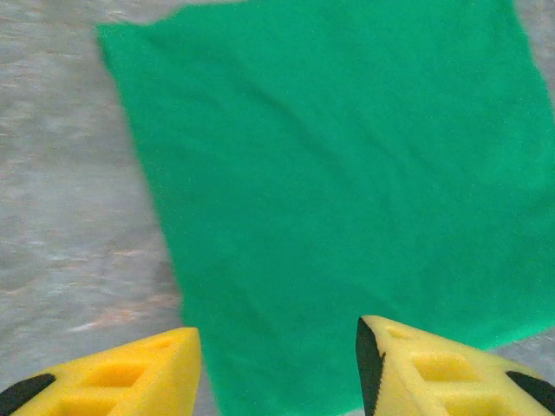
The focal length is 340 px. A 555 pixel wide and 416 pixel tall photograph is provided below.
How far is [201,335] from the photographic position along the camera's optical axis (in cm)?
18.5

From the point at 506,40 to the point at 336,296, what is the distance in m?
0.215

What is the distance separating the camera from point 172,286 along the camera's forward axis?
0.609ft

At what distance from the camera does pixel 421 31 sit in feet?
0.730

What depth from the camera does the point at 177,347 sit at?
0.076m

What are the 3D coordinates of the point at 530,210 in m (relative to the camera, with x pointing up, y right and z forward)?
(-0.001, 0.178, 0.234)

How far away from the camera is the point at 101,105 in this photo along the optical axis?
183 mm

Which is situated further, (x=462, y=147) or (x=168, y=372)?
(x=462, y=147)

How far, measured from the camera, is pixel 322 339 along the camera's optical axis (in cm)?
19.8

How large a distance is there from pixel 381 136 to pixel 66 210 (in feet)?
0.610

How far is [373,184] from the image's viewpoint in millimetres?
210

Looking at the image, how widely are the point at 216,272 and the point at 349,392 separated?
0.345 feet

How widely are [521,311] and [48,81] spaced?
321 millimetres

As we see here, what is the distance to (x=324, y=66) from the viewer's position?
0.208 metres

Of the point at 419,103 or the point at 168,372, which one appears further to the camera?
the point at 419,103

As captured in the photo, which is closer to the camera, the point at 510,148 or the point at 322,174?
the point at 322,174

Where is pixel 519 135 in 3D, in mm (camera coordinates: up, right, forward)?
(51, 172, 235)

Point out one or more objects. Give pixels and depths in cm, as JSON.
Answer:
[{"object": "green t-shirt", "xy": [329, 173], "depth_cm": 20.5}]
